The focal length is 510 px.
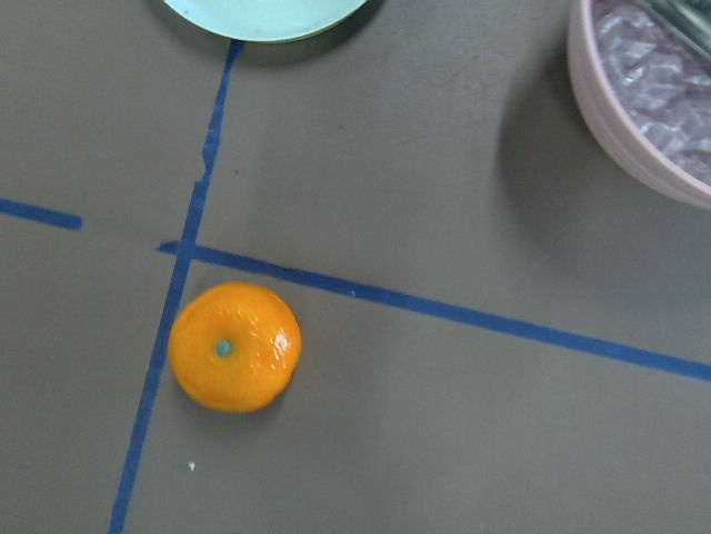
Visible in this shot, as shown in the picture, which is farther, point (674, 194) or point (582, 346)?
point (582, 346)

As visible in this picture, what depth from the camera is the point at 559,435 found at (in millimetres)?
322

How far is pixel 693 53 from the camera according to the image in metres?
0.311

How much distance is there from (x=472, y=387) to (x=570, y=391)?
2.40 inches

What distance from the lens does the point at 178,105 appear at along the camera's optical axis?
0.341 meters

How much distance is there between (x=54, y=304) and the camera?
1.105ft

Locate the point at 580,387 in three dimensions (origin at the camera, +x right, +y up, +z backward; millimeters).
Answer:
(141, -77, -323)

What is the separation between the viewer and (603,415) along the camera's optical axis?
32.2 cm

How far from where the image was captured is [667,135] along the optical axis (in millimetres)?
313

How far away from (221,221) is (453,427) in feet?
0.653

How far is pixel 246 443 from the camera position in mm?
328

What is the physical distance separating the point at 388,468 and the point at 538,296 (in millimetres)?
145

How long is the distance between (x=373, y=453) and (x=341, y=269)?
0.118 metres

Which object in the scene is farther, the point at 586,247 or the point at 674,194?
the point at 586,247

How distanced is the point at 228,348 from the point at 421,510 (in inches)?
6.33

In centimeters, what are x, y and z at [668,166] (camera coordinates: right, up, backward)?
(14.7, 4.7, -24.3)

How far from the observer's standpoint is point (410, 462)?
1.063 ft

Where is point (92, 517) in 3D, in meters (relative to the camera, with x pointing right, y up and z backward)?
(-0.169, -0.162, -0.328)

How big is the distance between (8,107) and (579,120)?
14.93 inches

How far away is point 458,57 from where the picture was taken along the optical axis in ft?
1.105

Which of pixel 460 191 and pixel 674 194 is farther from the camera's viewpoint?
pixel 460 191
